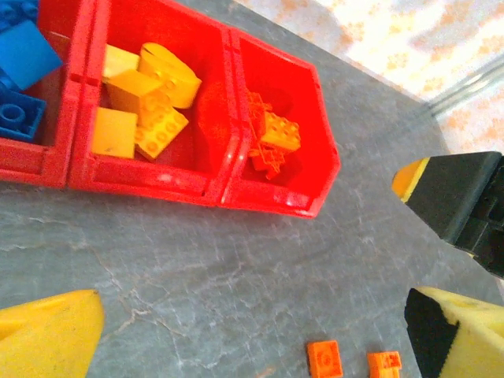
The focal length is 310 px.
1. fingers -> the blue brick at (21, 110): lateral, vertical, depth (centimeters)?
left: 15.9 / up: 2.9 / forward: 14.2
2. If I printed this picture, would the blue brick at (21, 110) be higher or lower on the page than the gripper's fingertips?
higher
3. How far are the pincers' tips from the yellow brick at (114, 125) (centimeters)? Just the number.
20.4
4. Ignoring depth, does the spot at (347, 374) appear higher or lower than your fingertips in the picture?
lower
